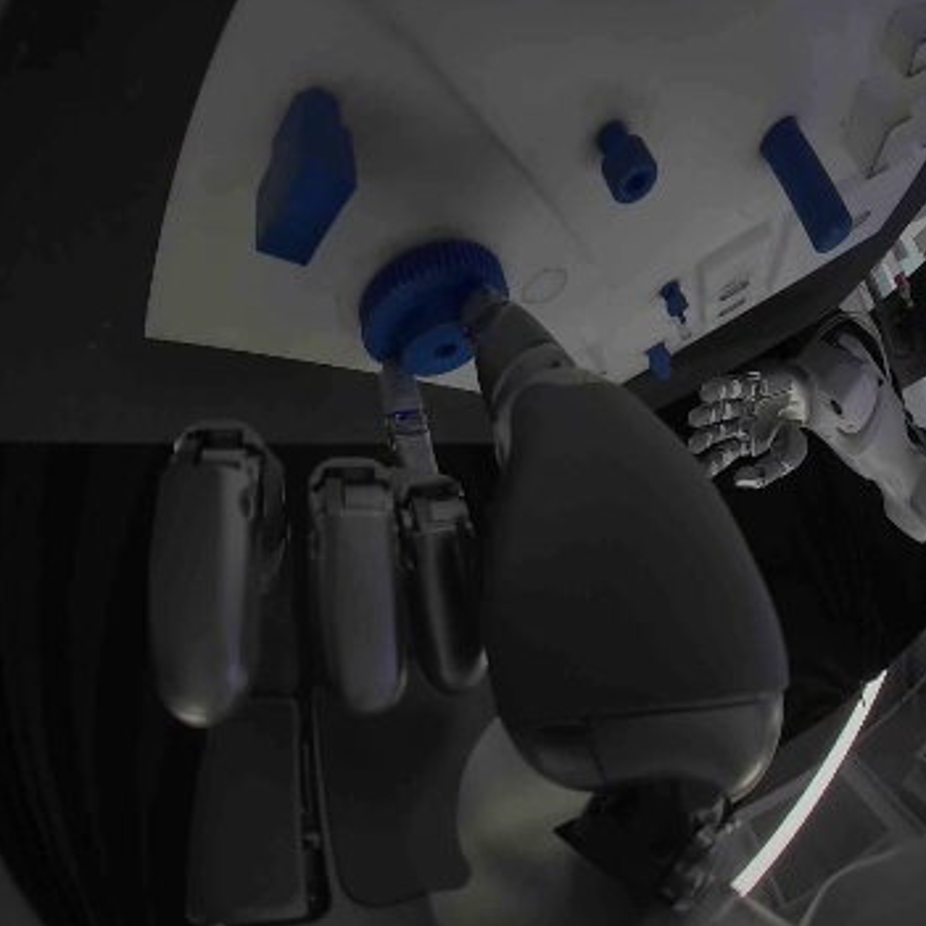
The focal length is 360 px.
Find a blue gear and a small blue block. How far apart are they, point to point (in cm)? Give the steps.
Blue gear: at (410, 312), depth ≈ 12.6 cm
Small blue block: at (309, 175), depth ≈ 5.2 cm
Offset in the image plane ≈ 0.3 cm
Depth offset = 12.6 - 5.2 = 7.4 cm
Total distance = sqrt(offset in the image plane^2 + depth offset^2) = sqrt(0.3^2 + 7.4^2) = 7.4 cm
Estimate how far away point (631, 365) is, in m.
0.330
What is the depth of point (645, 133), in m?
0.082
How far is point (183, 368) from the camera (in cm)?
11.7
